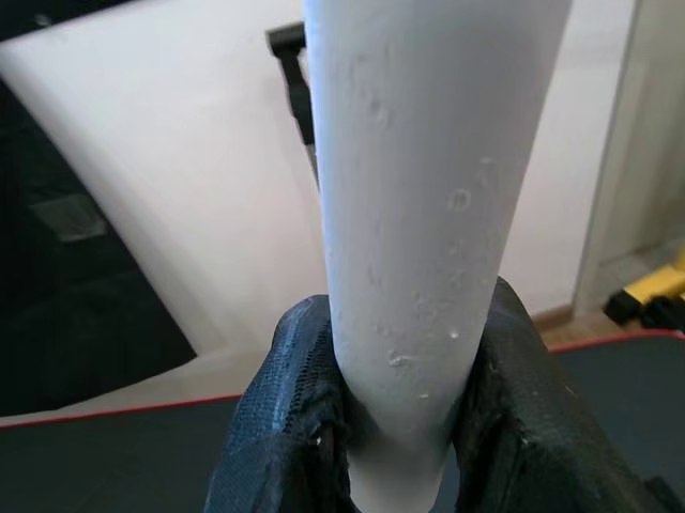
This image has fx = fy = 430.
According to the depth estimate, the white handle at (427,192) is six centimetres from the camera.
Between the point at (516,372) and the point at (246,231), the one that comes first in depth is the point at (516,372).
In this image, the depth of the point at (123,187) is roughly fifty-three centimetres.
